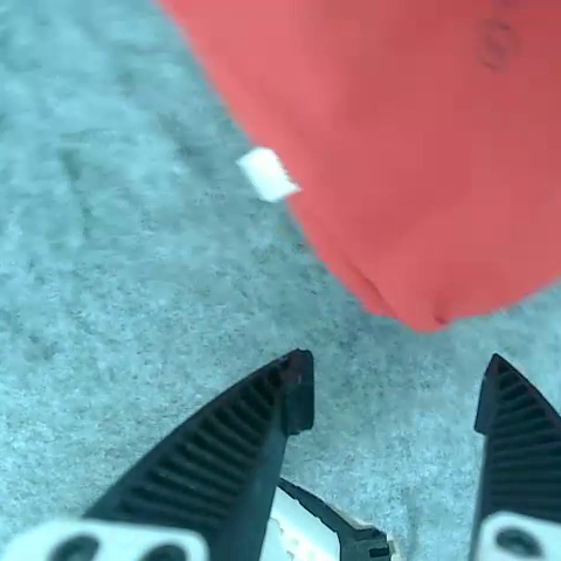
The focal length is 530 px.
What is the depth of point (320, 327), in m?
0.220
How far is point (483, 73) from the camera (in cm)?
14.3
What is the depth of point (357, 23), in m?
0.134
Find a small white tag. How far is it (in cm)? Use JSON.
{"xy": [262, 166], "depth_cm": 15.4}
